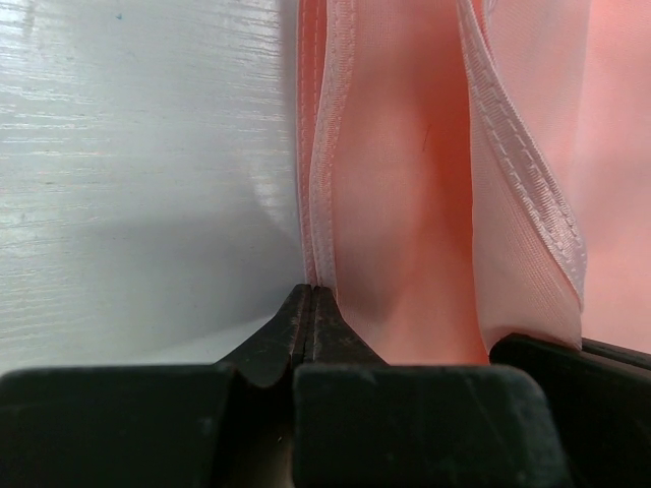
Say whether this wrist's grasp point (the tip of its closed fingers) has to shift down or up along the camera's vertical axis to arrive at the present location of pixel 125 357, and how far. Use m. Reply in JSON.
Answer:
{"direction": "down", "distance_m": 0.020}

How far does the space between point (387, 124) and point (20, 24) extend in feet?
0.313

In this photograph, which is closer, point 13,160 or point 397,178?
point 13,160

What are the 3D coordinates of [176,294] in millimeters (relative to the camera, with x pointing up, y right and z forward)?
(-15, -49, 129)

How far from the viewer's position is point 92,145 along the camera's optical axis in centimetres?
10.3

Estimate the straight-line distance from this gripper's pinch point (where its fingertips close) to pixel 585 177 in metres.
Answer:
0.131

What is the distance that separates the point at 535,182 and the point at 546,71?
0.082 metres

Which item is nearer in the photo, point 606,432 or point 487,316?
point 606,432

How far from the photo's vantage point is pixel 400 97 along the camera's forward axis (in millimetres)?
123

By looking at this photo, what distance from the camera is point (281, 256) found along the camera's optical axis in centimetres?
13.7

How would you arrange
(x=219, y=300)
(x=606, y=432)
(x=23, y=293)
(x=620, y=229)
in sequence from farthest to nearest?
(x=620, y=229), (x=219, y=300), (x=23, y=293), (x=606, y=432)

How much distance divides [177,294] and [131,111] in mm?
57

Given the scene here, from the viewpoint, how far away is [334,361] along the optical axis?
0.078 m

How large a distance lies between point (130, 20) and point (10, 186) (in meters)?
0.051

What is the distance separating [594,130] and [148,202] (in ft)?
0.573

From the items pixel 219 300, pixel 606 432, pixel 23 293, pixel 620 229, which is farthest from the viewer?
pixel 620 229

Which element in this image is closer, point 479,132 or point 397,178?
point 479,132

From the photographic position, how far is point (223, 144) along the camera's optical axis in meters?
0.115

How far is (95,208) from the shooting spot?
0.109 m

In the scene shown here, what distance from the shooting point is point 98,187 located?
4.23 inches

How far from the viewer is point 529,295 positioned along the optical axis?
3.89 inches

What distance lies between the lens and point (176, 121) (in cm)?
10.8

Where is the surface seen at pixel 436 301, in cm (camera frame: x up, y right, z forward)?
(-2.0, 4.3, 15.7)

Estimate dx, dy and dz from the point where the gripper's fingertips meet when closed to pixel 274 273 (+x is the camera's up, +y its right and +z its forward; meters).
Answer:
(0.008, -0.013, -0.010)

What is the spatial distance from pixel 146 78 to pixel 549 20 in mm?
132

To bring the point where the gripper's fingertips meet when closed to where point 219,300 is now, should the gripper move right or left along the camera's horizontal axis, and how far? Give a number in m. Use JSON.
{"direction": "left", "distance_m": 0.031}

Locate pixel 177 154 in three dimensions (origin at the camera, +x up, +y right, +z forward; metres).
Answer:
(0.027, -0.042, 0.111)
